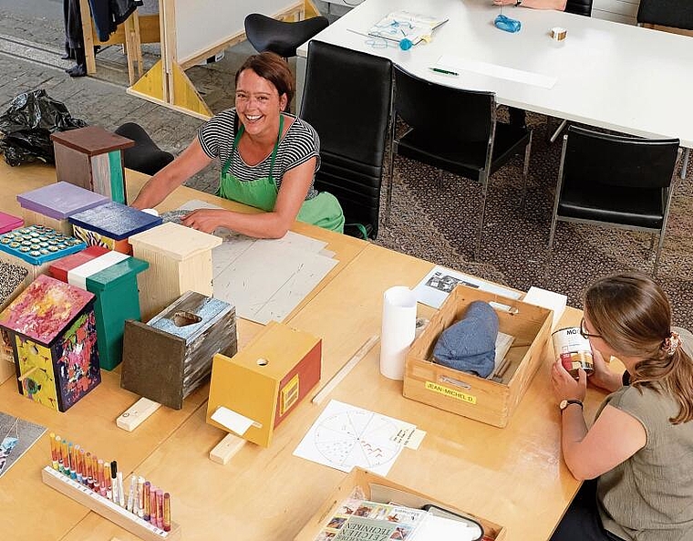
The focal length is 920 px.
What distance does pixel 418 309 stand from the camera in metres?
2.51

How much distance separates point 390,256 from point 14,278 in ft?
3.58

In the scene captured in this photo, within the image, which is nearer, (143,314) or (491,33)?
(143,314)

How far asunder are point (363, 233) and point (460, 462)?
142 centimetres

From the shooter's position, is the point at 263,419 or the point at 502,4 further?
the point at 502,4

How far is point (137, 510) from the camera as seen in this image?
184 cm

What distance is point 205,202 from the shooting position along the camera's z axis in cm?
299

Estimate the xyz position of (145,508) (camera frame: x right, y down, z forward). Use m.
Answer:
(-0.40, 0.47, 1.83)

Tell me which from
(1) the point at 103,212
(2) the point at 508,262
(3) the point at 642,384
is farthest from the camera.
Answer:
(2) the point at 508,262

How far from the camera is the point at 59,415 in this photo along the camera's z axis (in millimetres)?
2146

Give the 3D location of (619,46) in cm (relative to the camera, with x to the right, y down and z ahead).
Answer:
(129, -105, 435)

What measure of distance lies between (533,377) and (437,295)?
1.28ft

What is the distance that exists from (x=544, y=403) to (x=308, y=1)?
14.8 ft

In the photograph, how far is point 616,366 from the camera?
2.35 meters

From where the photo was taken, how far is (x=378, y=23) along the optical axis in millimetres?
4488

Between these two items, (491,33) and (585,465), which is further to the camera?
(491,33)

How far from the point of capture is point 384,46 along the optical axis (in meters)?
4.27

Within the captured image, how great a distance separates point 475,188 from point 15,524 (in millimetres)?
3157

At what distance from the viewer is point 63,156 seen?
271 cm

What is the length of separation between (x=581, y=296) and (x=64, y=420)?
2384 millimetres

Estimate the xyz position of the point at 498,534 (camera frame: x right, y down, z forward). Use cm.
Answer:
(29, 51, 179)

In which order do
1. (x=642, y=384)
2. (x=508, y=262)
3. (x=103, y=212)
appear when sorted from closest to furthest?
(x=642, y=384) → (x=103, y=212) → (x=508, y=262)

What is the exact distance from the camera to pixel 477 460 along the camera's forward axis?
2.06 meters
